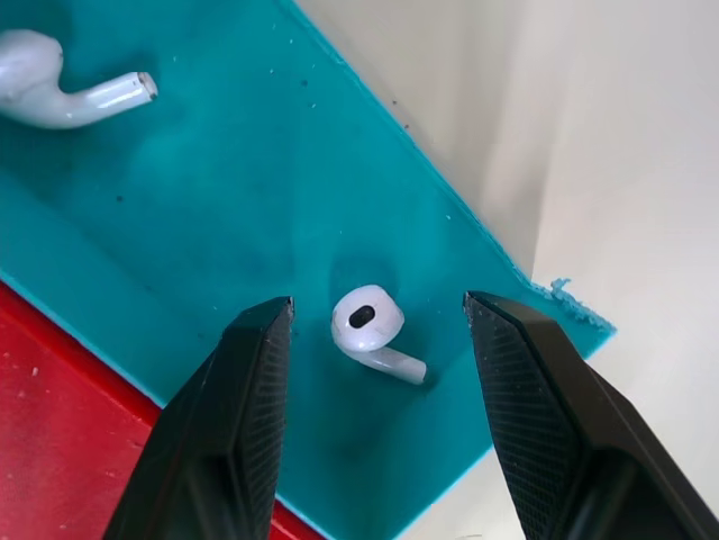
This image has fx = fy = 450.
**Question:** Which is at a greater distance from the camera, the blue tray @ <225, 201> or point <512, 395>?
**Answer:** the blue tray @ <225, 201>

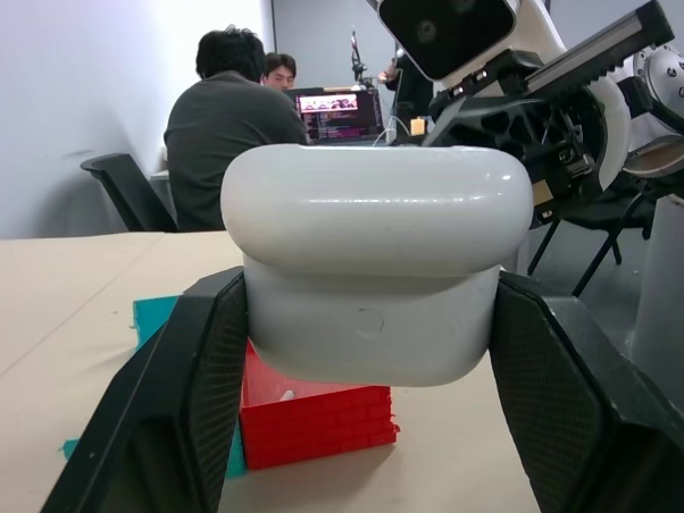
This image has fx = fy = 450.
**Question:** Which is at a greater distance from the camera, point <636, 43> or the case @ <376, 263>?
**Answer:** point <636, 43>

